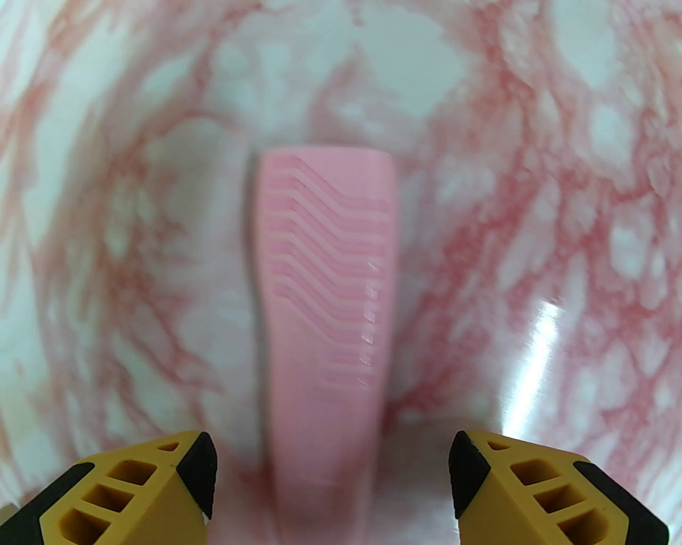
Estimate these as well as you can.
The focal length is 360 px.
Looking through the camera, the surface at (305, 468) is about 9 centimetres away.
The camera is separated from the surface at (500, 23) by 9 centimetres.
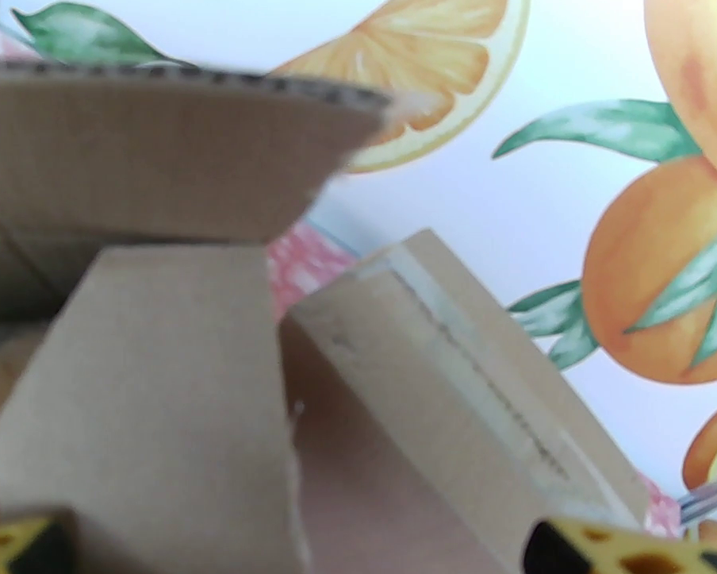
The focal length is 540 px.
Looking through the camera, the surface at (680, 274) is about 44 centimetres away.
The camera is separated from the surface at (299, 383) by 23 centimetres.
